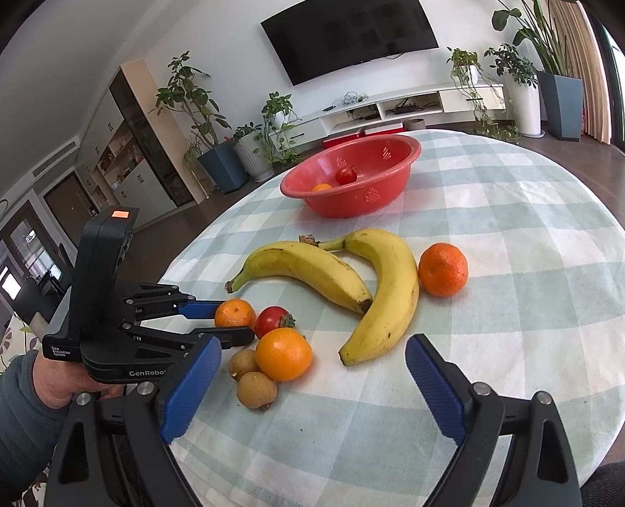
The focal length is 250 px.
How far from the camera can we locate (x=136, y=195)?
329.3cm

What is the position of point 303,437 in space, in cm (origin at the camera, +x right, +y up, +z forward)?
(-0.5, -11.3, 12.5)

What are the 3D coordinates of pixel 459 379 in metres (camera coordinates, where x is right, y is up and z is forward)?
(0.050, -0.042, 0.067)

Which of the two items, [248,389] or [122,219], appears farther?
[248,389]

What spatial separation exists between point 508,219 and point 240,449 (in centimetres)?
30.5

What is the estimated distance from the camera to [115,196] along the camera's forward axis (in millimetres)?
3544

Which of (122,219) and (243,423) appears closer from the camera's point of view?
(122,219)

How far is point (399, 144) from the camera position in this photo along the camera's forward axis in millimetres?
320

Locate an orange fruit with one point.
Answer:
(321, 187)

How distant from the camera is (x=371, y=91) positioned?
1826 mm

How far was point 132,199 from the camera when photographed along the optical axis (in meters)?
3.40

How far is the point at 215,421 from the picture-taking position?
152mm

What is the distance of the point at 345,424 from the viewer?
12.4 centimetres

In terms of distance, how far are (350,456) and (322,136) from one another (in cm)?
216.8

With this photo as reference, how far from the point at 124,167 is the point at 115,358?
14.701 feet

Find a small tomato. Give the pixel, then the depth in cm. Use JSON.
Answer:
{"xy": [346, 175], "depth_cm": 36.9}

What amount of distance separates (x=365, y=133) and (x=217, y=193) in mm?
1911

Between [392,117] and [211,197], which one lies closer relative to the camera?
[392,117]

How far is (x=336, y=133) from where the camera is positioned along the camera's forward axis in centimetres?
194.5
